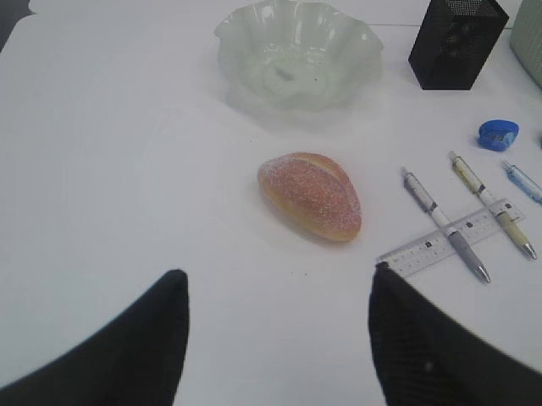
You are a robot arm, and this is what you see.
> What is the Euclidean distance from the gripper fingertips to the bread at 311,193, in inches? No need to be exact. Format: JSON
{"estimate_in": 10}
